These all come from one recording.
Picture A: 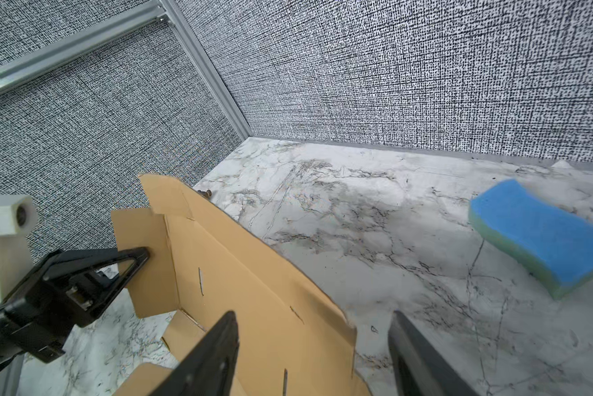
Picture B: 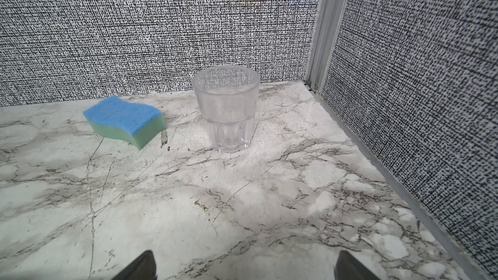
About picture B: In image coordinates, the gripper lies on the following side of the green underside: right.
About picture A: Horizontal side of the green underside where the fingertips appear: left
